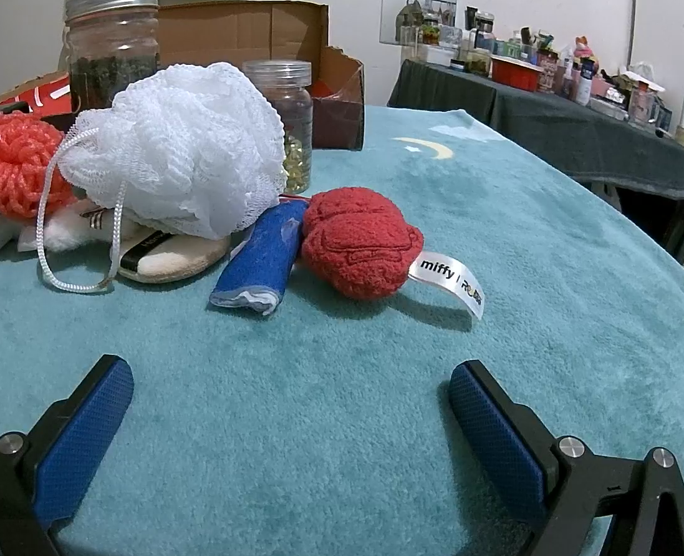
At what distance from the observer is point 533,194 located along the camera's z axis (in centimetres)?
26.9

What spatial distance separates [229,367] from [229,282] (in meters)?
0.03

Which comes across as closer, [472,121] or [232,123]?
[232,123]

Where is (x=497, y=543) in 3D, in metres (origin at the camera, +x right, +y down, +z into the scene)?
(0.041, 0.065, 0.073)

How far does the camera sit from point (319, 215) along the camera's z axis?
150 millimetres

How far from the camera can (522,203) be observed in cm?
25.0

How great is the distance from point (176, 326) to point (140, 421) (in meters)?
0.04

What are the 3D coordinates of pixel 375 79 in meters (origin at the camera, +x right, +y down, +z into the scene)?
(0.138, -0.715, 1.271)

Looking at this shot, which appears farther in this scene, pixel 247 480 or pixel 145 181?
pixel 145 181

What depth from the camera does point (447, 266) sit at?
135mm

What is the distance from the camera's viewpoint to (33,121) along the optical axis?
129 mm

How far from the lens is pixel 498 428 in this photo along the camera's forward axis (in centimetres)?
8.3

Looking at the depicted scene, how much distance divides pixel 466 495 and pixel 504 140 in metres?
0.41

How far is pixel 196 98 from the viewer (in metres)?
0.12

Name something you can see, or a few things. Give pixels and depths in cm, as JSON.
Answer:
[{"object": "white ribbon tag", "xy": [449, 279], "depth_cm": 13.2}]

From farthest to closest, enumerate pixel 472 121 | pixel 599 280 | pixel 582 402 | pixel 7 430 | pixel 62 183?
pixel 472 121, pixel 599 280, pixel 62 183, pixel 582 402, pixel 7 430

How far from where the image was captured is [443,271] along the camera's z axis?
13.4 centimetres

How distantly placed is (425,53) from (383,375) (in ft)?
4.44
